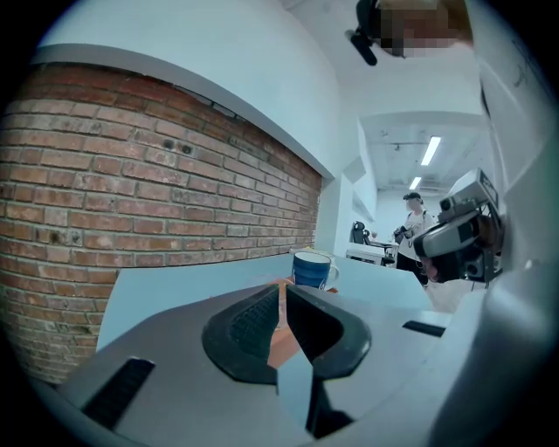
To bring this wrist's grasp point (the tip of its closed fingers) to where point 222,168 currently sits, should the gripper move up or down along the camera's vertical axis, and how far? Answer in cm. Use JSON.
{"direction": "up", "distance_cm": 27.8}

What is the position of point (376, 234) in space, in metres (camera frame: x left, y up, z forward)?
(-2.404, -0.306, 2.971)

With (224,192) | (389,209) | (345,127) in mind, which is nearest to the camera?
(224,192)

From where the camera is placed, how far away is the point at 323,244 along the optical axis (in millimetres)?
1115

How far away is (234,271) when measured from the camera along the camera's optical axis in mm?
490

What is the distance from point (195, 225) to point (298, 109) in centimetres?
80.2

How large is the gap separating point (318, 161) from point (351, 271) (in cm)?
71.7

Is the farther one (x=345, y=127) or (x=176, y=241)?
(x=345, y=127)

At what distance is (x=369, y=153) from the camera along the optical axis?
258.3 cm

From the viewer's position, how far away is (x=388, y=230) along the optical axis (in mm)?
3764

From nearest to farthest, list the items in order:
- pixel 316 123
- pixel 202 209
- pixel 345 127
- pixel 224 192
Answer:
pixel 202 209
pixel 224 192
pixel 316 123
pixel 345 127

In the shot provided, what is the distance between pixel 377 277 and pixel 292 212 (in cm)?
63.4

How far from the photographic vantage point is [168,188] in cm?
36.2

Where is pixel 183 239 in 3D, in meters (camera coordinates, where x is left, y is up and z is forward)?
(0.362, -0.063, 0.419)

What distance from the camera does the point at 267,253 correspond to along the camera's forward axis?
75.0cm

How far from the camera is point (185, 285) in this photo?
0.311 meters

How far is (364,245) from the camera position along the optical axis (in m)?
1.726

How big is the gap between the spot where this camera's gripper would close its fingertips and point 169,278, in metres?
0.429

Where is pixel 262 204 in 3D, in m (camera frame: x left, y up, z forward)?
(0.104, 0.094, 0.688)

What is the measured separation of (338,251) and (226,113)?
126.8cm

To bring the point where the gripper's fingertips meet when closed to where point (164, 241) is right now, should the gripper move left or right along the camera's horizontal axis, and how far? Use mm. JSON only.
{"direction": "left", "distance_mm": 416}

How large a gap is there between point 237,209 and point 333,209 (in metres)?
0.819

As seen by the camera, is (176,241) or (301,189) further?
(301,189)

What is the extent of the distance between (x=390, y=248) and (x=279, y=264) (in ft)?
10.620

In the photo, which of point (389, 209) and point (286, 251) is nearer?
point (286, 251)

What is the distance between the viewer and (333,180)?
1097 millimetres

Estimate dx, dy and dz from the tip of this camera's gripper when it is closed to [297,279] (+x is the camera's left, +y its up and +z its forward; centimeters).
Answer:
(-2.0, -5.4, 12.5)
